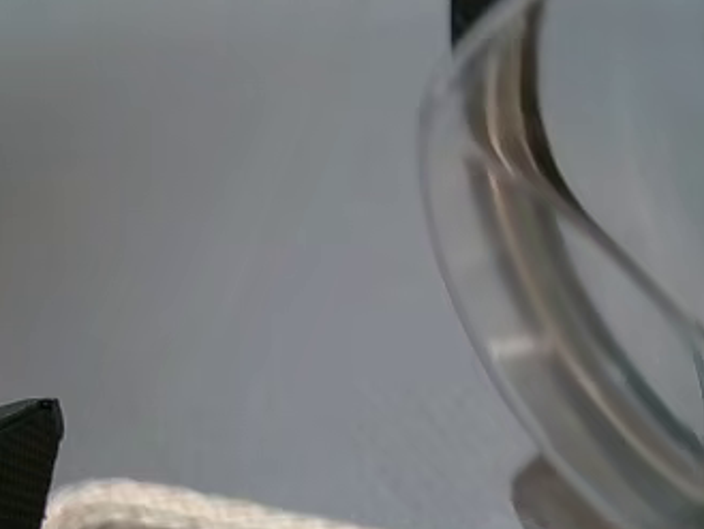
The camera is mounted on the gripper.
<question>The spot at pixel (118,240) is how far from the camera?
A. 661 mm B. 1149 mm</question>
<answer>B</answer>
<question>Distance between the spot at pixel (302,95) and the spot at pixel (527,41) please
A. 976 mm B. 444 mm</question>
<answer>A</answer>
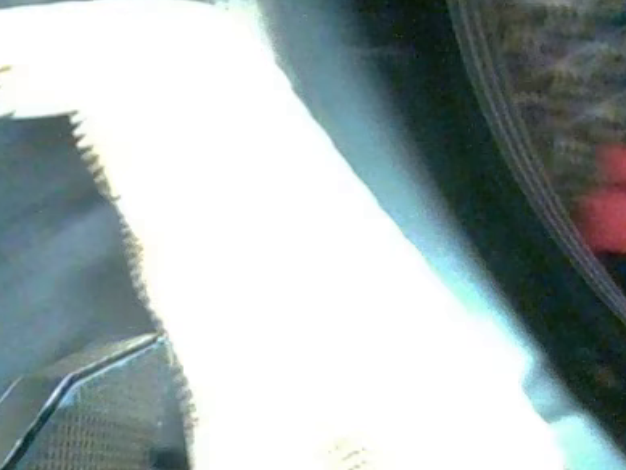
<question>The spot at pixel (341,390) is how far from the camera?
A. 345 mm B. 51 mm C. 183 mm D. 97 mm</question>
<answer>C</answer>
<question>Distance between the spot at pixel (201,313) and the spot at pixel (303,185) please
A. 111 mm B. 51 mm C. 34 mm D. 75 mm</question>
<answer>B</answer>
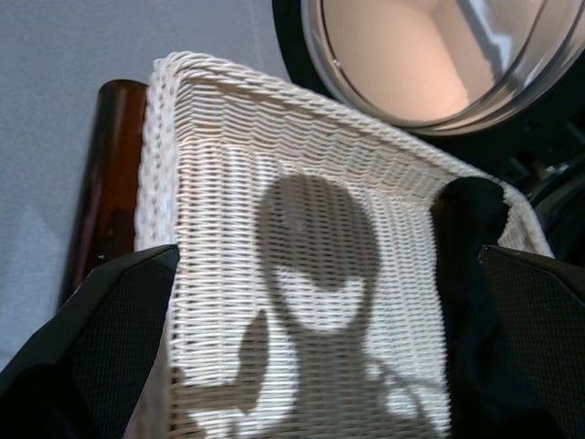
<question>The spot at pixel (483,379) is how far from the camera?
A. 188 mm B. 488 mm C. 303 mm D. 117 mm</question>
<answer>C</answer>
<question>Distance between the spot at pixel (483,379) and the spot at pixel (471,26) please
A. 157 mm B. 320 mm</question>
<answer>B</answer>
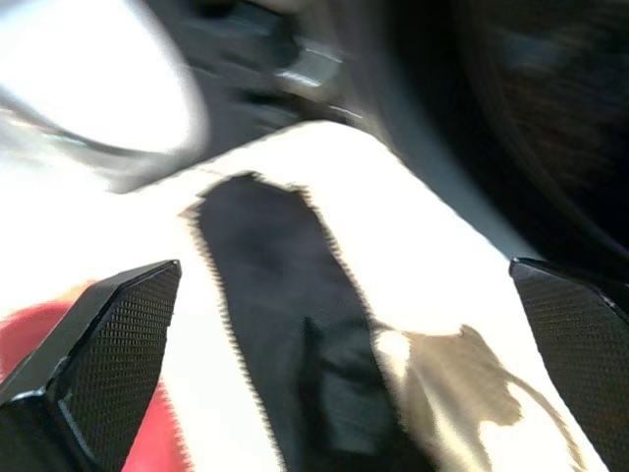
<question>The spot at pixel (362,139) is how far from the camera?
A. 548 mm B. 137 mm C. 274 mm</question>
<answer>C</answer>
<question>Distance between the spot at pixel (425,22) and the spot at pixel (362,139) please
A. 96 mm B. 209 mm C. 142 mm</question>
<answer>A</answer>
